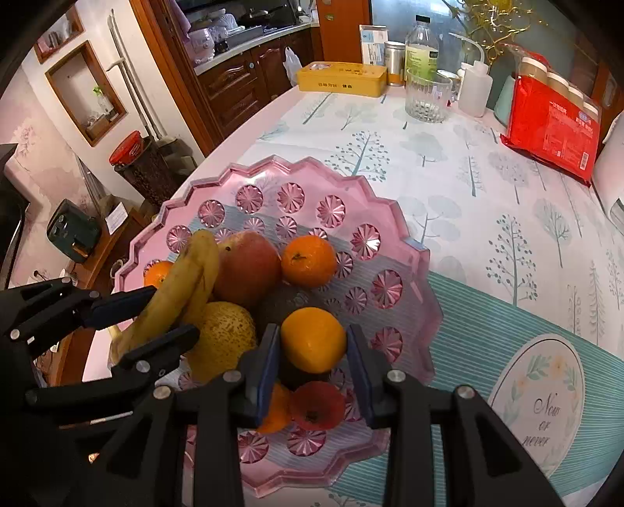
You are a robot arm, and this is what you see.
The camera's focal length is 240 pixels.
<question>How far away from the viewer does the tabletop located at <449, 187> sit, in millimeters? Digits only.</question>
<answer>261</answer>
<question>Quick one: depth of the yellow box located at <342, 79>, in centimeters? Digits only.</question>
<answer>37.2</answer>
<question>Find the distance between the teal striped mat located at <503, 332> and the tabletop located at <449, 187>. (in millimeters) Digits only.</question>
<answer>189</answer>
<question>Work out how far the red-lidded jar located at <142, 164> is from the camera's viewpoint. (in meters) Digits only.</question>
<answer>0.852</answer>
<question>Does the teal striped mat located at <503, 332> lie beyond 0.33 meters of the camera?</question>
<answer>No.</answer>
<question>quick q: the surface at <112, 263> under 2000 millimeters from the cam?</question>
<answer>Yes.</answer>
